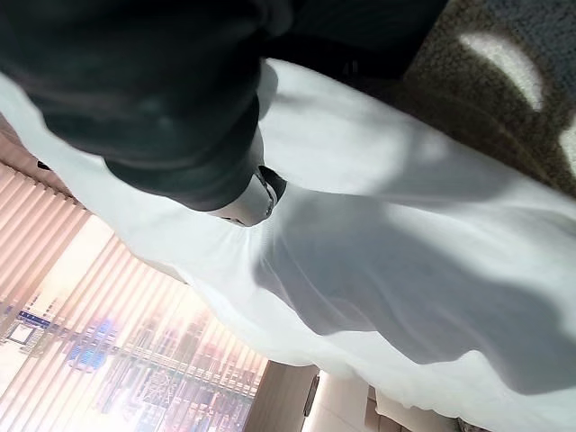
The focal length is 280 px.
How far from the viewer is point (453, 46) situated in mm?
103

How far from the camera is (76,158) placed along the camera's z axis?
5.74 inches

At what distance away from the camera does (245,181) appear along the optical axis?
0.082 meters

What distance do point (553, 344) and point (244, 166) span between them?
0.160 m

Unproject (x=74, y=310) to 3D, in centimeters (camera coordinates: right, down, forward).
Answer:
(-92.5, 36.9, 131.9)

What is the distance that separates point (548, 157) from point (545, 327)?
7.3 cm

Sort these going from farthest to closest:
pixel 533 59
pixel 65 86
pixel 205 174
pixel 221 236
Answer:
pixel 221 236, pixel 533 59, pixel 205 174, pixel 65 86

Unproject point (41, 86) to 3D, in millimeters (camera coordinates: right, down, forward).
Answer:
(-40, -25, 48)

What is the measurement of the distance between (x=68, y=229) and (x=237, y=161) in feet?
5.311

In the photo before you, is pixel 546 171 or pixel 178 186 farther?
pixel 546 171

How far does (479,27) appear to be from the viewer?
9.7 cm

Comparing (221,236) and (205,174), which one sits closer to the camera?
(205,174)

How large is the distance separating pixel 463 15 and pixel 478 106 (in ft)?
0.108

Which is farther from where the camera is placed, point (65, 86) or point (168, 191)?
point (168, 191)

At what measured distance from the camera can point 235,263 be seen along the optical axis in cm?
16.8

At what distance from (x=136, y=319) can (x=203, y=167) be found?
5.235 feet

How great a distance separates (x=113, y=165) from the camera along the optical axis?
7.2 cm

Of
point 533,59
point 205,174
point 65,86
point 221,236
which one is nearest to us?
point 65,86

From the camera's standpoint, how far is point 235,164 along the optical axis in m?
0.074

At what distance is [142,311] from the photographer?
1460mm

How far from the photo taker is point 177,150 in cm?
6.1

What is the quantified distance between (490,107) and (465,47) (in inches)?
0.99

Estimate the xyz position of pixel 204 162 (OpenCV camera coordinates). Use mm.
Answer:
(-17, -16, 68)
